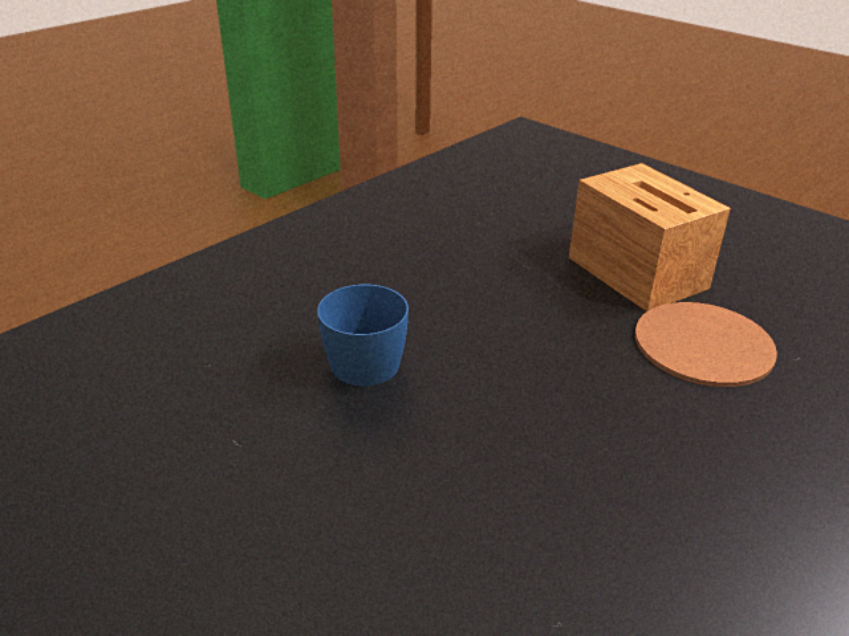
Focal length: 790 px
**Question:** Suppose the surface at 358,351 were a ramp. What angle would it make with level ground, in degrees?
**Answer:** 85°.

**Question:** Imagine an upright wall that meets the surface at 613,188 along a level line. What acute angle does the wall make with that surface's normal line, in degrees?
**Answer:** 0°.

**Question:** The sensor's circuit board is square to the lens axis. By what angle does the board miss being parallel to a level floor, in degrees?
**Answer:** 55°.

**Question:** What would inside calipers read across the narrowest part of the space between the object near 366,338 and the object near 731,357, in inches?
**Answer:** 7 inches.

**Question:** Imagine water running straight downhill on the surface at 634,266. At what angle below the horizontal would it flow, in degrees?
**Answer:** 90°.

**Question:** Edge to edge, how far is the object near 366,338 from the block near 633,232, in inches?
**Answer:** 7 inches.

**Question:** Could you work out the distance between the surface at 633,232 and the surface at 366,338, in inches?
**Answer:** 9 inches.

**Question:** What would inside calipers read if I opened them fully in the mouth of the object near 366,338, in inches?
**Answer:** 2 inches.

